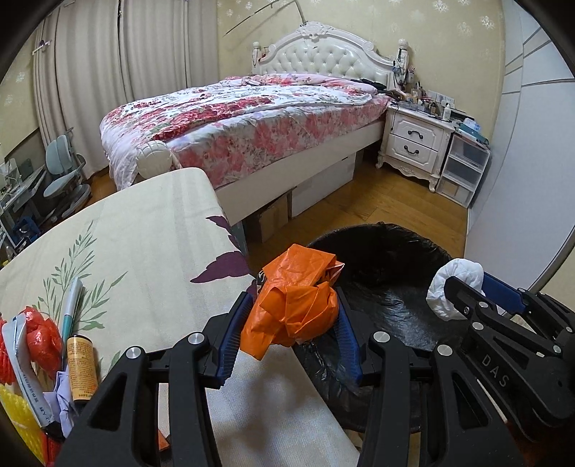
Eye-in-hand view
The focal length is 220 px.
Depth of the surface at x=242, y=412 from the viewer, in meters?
0.097 meters.

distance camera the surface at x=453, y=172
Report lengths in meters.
1.268 meters.

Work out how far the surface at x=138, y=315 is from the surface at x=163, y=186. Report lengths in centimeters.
19.6 centimeters.

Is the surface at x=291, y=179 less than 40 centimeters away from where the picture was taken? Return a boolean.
False

